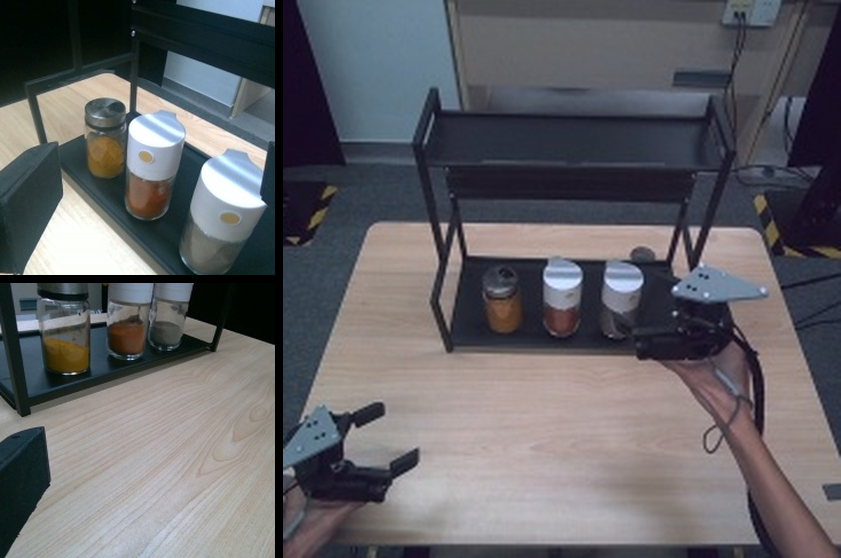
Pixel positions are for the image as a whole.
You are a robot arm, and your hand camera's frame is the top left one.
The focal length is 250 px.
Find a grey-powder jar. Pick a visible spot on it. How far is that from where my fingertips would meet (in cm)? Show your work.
Where the fingertips would meet: at (160, 156), depth: about 11.2 cm
Grey-powder jar: at (221, 211), depth: about 19.5 cm
Forward = object depth - fingertip depth = 19.5 - 11.2 = 8.3 cm
Right of the fingertips: about 5.5 cm
Down from the fingertips: about 4.9 cm
Straight-line distance = sqrt(forward^2 + right^2 + down^2) = sqrt(8.3^2 + 5.5^2 + 4.9^2) = 11.1 cm
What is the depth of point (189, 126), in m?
0.51
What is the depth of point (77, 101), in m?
0.56
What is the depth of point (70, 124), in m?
0.49
